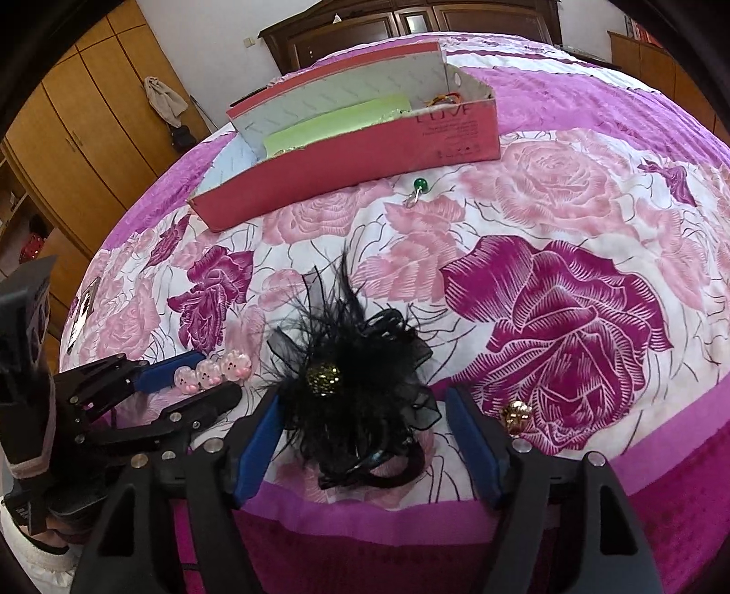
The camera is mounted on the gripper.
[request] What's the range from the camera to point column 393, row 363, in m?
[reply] 0.098 metres
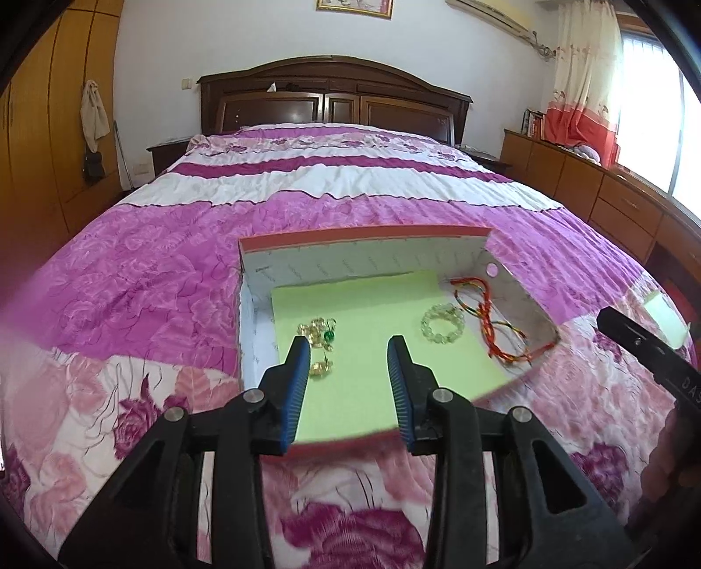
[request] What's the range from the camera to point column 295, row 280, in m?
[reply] 0.261 metres
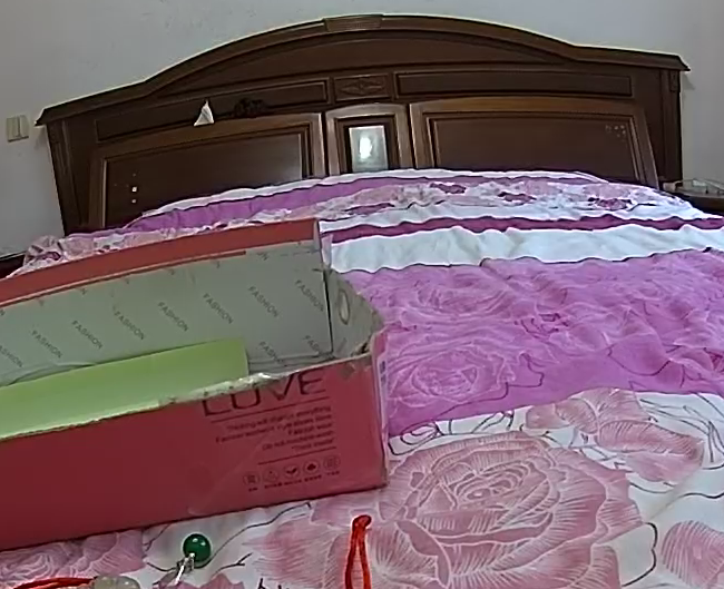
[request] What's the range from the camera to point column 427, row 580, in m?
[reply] 0.180 metres
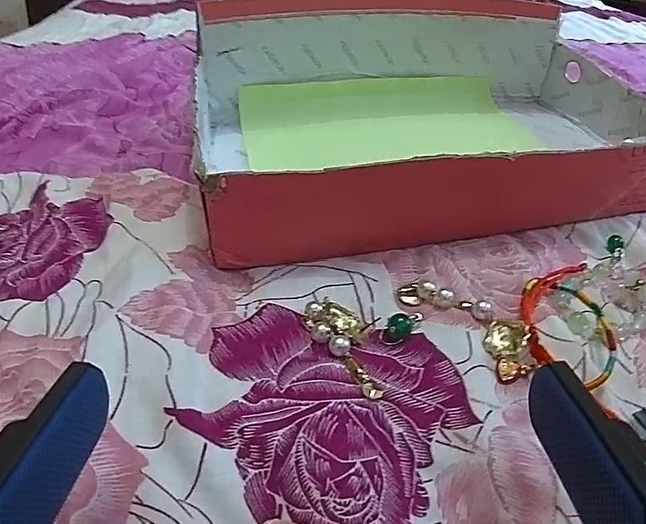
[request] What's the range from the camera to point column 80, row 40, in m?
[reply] 0.598 metres
